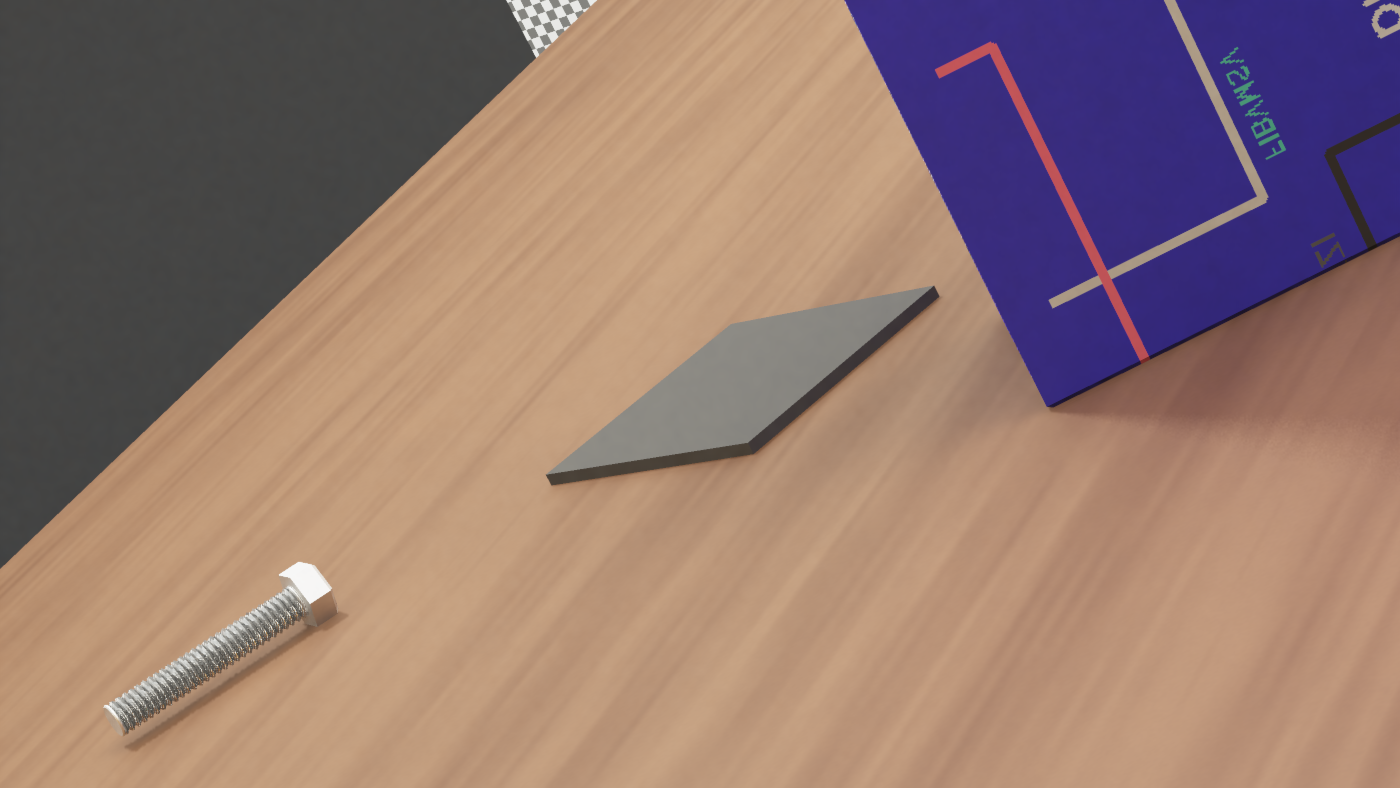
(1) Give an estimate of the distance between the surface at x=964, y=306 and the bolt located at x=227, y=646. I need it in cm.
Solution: Approx. 13.0 cm
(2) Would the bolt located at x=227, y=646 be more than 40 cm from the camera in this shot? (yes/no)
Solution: Yes
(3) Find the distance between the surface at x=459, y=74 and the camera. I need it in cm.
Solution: Approx. 142.6 cm
